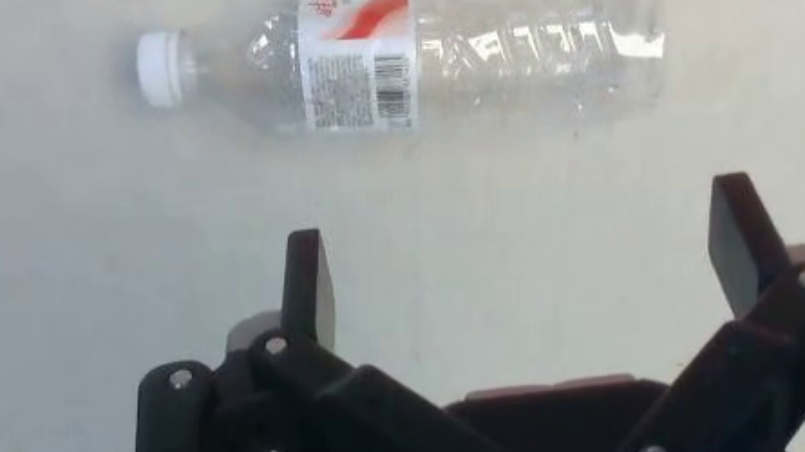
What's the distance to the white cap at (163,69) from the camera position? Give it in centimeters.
47.7 centimeters
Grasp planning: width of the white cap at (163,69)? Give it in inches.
1.0 inches
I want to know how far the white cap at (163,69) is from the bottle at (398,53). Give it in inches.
4.1 inches
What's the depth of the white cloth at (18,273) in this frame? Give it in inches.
23.3 inches
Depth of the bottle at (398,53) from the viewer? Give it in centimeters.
45.3 centimeters
